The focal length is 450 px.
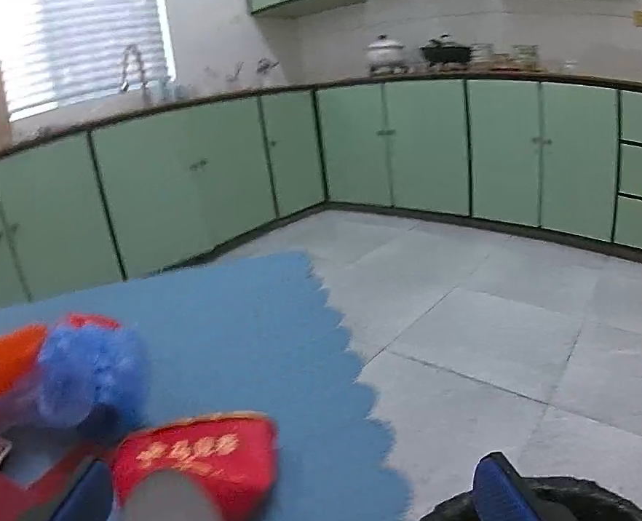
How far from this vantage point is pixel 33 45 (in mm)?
1746

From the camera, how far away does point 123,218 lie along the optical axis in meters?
1.781

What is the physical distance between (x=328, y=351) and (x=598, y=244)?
194.5 centimetres

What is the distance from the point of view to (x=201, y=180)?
205.9 cm

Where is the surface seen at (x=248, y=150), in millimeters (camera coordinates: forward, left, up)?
(2261, 366, 579)

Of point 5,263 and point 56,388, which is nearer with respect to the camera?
point 56,388

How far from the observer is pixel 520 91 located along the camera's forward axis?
1.797 metres

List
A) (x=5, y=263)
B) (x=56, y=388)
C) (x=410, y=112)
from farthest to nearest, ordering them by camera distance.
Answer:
(x=410, y=112), (x=5, y=263), (x=56, y=388)

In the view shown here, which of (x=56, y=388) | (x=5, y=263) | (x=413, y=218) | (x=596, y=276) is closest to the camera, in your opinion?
(x=56, y=388)

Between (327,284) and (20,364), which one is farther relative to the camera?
(327,284)

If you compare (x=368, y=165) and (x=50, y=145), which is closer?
(x=50, y=145)

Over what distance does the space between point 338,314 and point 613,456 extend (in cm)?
82.1

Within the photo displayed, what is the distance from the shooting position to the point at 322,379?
28.9 cm

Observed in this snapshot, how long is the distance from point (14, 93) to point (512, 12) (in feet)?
8.713

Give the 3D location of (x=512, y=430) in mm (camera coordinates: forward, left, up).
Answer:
(890, -438, -366)

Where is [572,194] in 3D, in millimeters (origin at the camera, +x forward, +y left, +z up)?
(1804, -1143, 338)

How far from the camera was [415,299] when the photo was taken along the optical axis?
1.539 meters

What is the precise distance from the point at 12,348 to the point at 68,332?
0.060 meters

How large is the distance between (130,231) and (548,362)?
1.666m

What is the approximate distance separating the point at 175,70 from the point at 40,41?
85.3 cm

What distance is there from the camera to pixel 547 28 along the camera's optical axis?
2.025 metres

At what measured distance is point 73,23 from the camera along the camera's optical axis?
188.6 cm

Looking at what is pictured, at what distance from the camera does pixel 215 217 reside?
85.25 inches
